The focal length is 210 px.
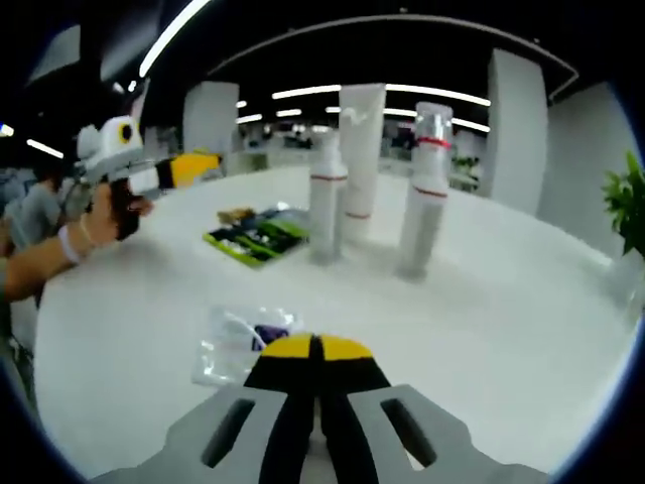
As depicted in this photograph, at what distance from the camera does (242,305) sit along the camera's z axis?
0.151 m

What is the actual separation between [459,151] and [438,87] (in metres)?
1.480

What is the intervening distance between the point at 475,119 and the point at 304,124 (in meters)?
3.825

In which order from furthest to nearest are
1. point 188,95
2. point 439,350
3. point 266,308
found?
point 188,95 → point 266,308 → point 439,350

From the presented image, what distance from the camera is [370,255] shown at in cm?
23.0

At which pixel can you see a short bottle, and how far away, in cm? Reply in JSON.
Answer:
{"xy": [327, 197], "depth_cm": 18.3}

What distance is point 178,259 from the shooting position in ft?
0.655

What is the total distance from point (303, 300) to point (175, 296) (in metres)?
0.110

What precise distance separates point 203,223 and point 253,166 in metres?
3.064

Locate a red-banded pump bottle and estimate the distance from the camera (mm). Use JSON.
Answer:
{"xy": [424, 187], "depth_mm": 157}

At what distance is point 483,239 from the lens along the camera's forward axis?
29.5 cm

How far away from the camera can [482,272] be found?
7.89 inches

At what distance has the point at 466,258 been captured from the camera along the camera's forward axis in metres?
0.230

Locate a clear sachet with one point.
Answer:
(242, 341)

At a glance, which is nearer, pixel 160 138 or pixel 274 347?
pixel 274 347

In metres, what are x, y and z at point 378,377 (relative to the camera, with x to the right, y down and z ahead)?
(0.022, 0.051, 0.066)

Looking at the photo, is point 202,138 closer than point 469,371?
No

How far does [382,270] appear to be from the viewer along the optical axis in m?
0.203

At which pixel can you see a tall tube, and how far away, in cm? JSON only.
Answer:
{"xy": [360, 161], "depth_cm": 21.8}

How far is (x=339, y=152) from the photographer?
179 mm

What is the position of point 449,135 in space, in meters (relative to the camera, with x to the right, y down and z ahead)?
(0.127, -0.103, 0.160)
